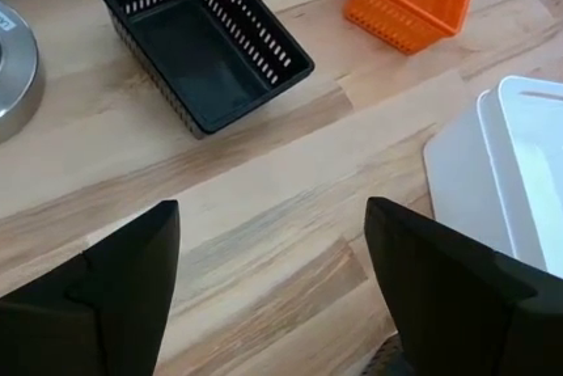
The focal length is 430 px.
Query: What's the z-distance of the black basket @ (219, 54) from the camera? Tell me briefly.
Result: Around 39.4 centimetres.
Query: The black basket @ (219, 54) — left of the gripper or not?
Result: Yep
